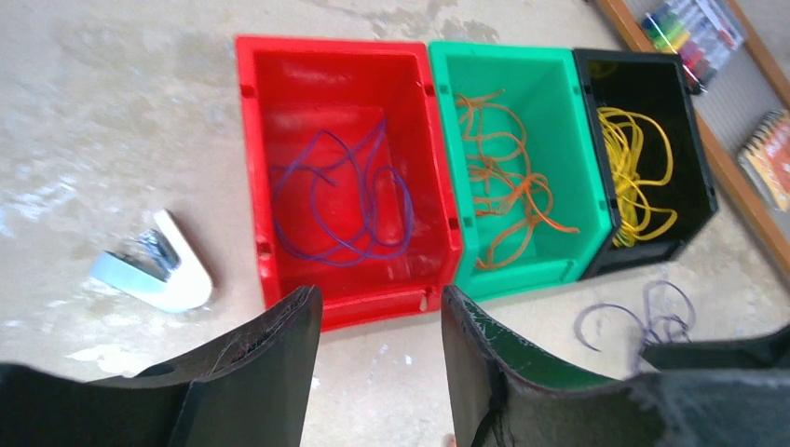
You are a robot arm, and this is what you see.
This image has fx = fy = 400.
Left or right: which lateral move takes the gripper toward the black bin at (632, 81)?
right
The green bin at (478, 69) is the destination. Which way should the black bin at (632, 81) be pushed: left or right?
left
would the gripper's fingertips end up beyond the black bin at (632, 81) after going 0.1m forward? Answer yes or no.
no
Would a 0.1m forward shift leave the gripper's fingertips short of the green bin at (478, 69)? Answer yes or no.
yes
